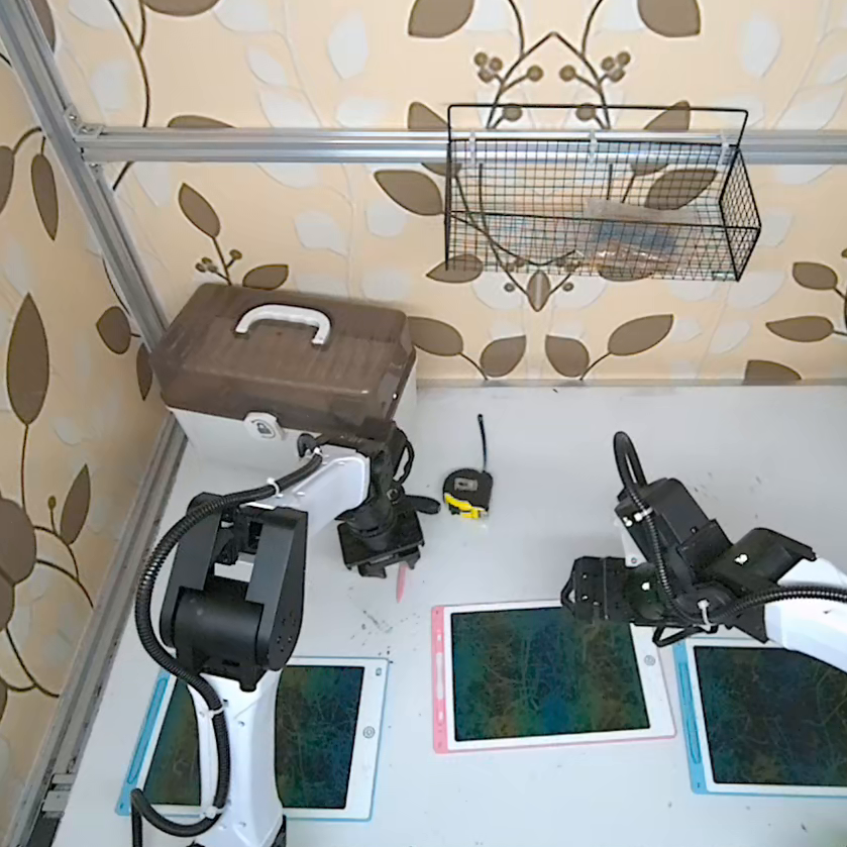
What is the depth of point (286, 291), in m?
1.124
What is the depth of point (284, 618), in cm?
57.6
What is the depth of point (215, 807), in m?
0.617
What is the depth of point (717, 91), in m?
0.896
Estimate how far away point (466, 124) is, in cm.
92.3
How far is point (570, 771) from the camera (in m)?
0.864
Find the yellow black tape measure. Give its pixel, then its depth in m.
(467, 494), 1.071 m
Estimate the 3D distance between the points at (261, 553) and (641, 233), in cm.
63.4
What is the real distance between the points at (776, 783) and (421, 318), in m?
0.808
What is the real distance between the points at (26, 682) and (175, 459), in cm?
38.8
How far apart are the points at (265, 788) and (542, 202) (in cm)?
75.4
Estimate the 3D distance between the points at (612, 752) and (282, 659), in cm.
45.7
